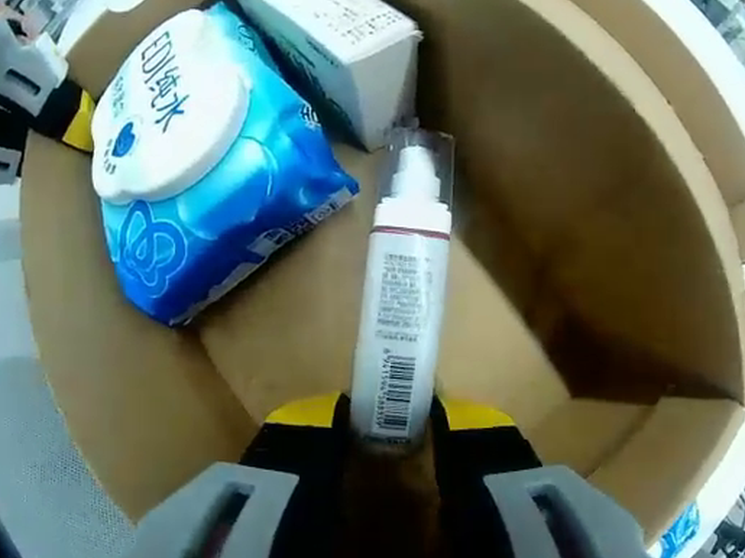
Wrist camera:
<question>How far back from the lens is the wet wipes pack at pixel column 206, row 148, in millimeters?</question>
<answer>I'd estimate 71 millimeters.</answer>
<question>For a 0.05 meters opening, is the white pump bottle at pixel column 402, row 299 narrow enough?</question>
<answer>Yes</answer>
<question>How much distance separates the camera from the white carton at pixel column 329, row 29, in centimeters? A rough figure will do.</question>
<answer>Approximately 7 centimeters.</answer>
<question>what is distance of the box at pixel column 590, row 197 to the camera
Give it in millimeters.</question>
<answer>Its depth is about 65 millimeters.</answer>
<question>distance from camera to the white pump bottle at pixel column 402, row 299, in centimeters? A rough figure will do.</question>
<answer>Looks like 10 centimeters.</answer>
